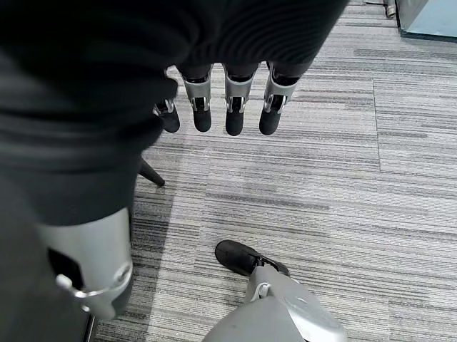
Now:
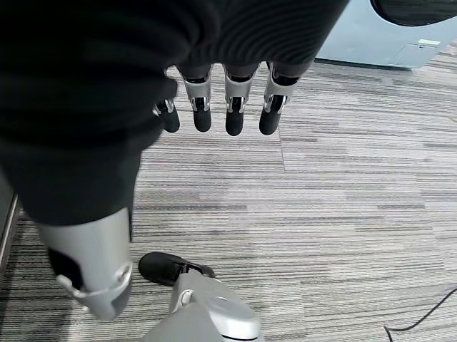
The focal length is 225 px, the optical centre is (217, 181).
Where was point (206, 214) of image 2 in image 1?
[282, 210]
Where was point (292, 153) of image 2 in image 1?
[392, 150]
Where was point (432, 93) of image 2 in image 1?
out of view
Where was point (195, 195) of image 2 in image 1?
[271, 189]
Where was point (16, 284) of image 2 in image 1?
hidden
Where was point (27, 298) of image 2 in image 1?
hidden
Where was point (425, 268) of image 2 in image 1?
out of view
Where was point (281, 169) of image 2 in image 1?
[376, 169]
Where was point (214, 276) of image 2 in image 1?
[289, 275]
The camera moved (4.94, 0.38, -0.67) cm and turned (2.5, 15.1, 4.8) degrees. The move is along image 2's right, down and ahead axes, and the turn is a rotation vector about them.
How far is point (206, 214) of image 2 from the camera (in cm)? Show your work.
Match in image 1: (282, 210)
Lens distortion: small
Without the rotation = (282, 210) rotated by (-2.5, -15.1, -4.8) degrees = (224, 216)
Disparity in x = 224 - 206 = 18 px
Pixels from centre = 224 - 217 = 7 px
Depth = (focal length × move right - pixels from centre × move ahead) / disparity = (225 × 4.94 - 7 × (-0.67)) / 18 = (1111.5 - (-4.69)) / 18 = 1116.19 / 18 = 62.0 cm
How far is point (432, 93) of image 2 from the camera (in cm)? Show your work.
Match in image 1: out of view, so can't triangulate
Estimated depth ≈ 91.6 cm
